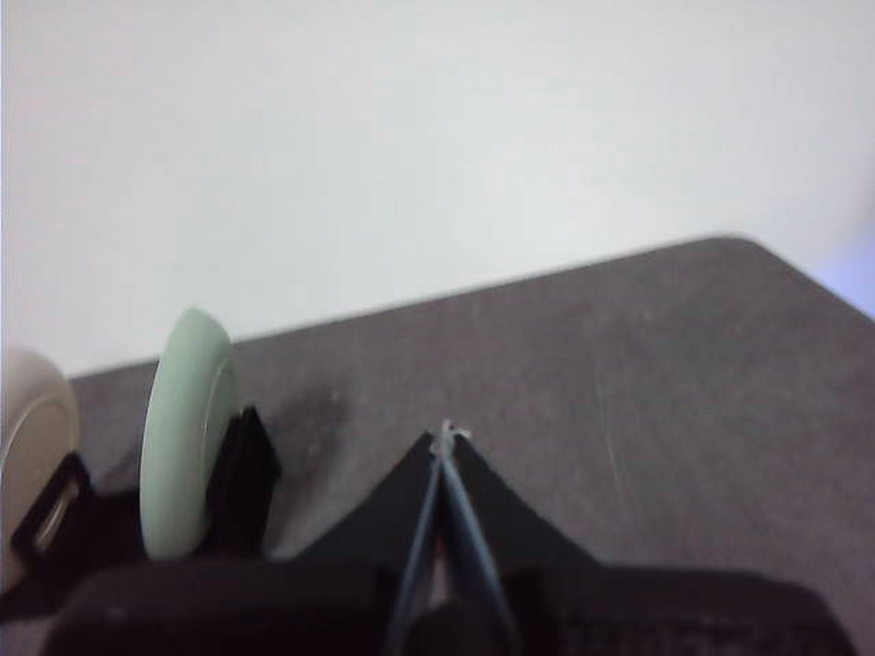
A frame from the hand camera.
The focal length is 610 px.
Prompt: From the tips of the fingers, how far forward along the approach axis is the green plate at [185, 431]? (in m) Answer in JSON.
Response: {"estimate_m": 0.234}

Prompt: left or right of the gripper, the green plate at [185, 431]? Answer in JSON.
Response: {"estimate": "left"}

